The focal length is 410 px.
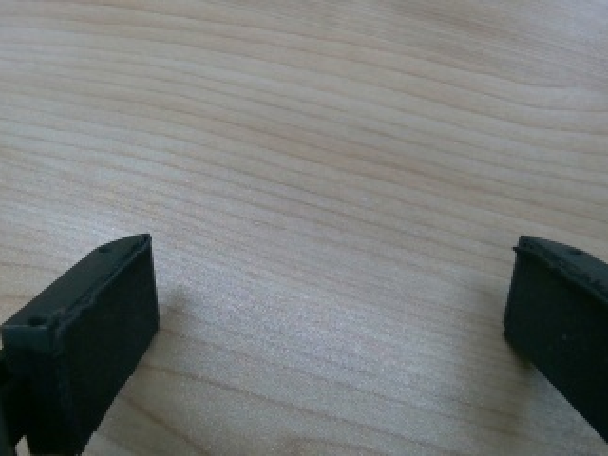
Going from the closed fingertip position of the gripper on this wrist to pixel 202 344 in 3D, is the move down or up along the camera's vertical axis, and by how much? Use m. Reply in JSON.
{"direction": "down", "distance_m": 0.023}

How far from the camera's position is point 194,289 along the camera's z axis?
10.8 cm

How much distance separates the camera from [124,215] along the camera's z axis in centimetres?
11.7

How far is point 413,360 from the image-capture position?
4.00 inches

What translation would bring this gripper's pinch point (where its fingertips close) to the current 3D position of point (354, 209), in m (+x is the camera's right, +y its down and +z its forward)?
(0.008, -0.012, 0.007)

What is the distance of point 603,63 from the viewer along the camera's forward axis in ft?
0.48

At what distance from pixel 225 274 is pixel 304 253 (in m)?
0.02

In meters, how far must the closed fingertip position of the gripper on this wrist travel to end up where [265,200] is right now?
0.02

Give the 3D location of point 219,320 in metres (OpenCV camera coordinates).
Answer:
(-0.022, 0.023, 0.105)

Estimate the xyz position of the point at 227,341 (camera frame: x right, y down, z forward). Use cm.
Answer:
(-1.9, 2.8, 10.3)

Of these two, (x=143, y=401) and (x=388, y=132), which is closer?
(x=143, y=401)

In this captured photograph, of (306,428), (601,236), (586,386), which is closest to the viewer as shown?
(586,386)

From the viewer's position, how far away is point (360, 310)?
0.11 m

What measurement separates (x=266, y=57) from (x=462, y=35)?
2.87 inches

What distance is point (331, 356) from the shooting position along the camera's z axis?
10.2 cm

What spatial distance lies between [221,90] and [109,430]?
0.10 meters

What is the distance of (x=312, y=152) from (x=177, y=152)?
4.2 cm

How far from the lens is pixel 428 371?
101 mm

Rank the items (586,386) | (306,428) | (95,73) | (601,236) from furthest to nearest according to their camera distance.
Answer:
(95,73) → (601,236) → (306,428) → (586,386)

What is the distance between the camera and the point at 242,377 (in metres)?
0.10

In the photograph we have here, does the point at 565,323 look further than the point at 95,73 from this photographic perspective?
No

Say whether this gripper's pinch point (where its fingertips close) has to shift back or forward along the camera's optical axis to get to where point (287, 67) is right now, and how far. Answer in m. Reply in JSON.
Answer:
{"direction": "forward", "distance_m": 0.032}

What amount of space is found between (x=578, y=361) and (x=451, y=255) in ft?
0.15

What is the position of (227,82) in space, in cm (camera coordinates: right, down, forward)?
(-2.6, -5.0, 14.1)

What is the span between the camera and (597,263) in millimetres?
74

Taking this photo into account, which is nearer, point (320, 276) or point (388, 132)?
point (320, 276)

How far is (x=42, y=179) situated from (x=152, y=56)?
2.29 inches
